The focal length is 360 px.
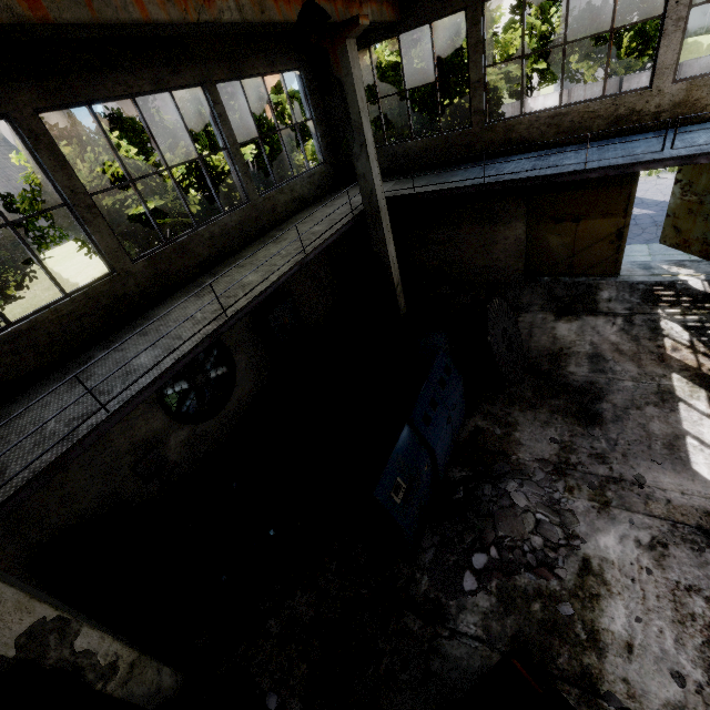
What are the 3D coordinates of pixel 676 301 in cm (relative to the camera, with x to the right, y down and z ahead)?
(879, -147, 972)

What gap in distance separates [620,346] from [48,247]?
856 inches

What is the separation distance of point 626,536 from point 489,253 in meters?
9.31

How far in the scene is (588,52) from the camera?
24.5 meters

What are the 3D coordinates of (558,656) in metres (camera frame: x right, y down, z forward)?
(2.73, 4.04, 4.76)

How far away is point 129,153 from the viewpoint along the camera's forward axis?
11984 millimetres

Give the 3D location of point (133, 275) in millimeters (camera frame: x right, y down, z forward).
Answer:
(-4442, -1592, 7125)

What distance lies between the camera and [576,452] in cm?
698

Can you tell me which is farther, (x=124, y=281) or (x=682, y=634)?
(x=124, y=281)

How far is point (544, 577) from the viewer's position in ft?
18.0

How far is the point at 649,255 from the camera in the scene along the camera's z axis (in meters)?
12.5

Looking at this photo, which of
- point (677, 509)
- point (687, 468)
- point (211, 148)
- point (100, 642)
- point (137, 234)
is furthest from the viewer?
point (211, 148)

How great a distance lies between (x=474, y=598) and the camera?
5496 millimetres

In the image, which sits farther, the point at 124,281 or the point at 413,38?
the point at 413,38

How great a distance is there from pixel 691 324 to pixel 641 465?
16.1 feet

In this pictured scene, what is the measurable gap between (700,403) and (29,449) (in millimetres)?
11371

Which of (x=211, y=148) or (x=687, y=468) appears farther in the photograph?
(x=211, y=148)

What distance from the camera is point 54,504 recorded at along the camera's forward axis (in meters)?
6.33

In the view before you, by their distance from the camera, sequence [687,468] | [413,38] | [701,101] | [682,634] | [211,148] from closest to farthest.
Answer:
[682,634] < [687,468] < [701,101] < [211,148] < [413,38]

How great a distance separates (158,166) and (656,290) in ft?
59.3

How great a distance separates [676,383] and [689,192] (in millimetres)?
7060

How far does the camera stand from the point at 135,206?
497 inches

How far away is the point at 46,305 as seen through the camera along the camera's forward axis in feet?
19.7
